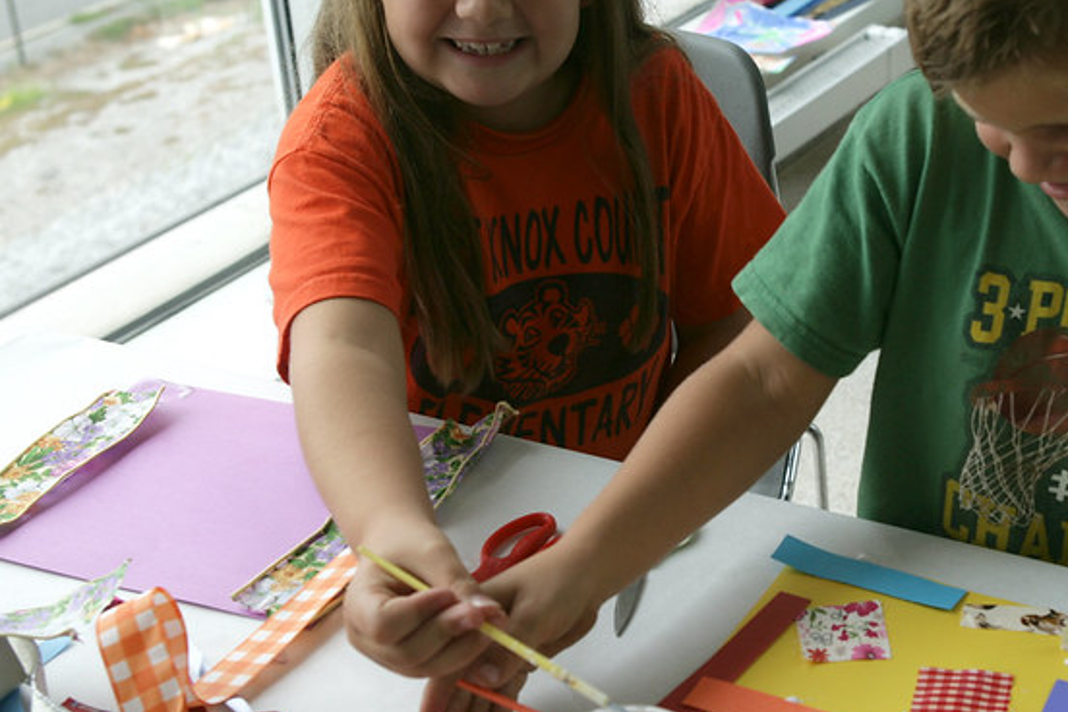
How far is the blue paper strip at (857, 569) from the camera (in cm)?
100.6
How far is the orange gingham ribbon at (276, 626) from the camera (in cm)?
96.1
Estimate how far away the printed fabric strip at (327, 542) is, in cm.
106.8
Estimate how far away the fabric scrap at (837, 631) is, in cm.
95.6
